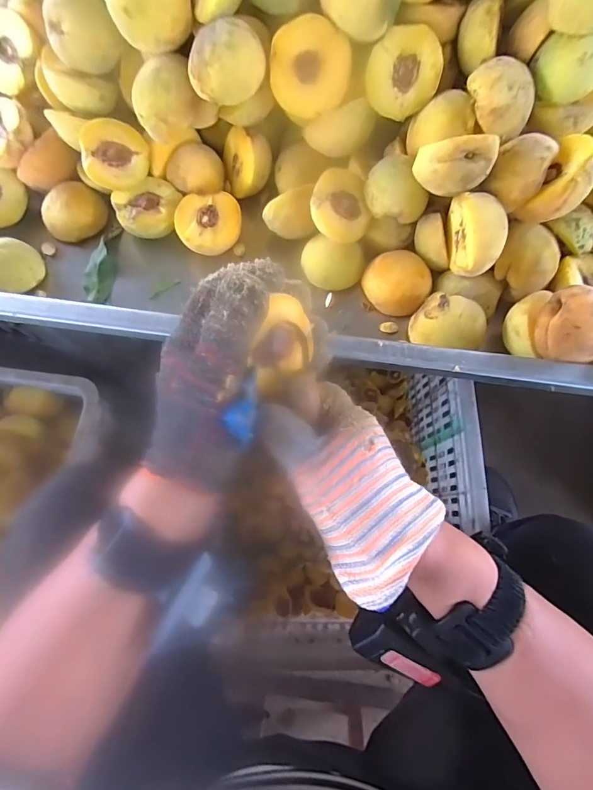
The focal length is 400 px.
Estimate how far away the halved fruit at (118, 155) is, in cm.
40.3
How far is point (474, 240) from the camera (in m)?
0.340
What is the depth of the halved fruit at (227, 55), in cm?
34.5
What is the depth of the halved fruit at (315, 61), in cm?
36.8
